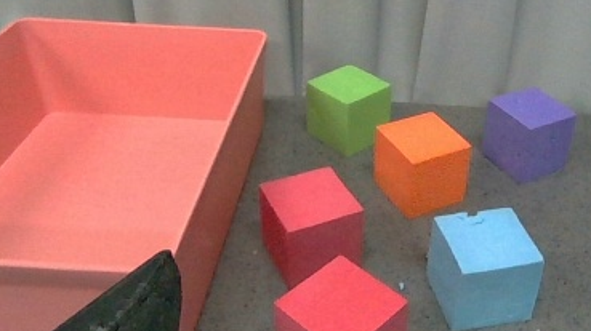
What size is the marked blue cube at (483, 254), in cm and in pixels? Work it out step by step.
Physical size: about 8.0 cm
Endpoints: (477, 213), (494, 326)
Size in the image = sqrt((494 - 477)^2 + (326 - 213)^2) = 114 px
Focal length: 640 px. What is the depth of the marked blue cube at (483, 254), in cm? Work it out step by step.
Depth = focal length * physical size / size in the image = 640 * 8.0 / 114 = 44.9 cm
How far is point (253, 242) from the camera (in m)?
0.516
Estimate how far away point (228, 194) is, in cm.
50.5
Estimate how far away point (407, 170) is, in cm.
52.7
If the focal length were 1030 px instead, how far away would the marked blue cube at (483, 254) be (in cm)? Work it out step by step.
Depth = focal length * physical size / size in the image = 1030 * 8.0 / 114 = 72.3 cm
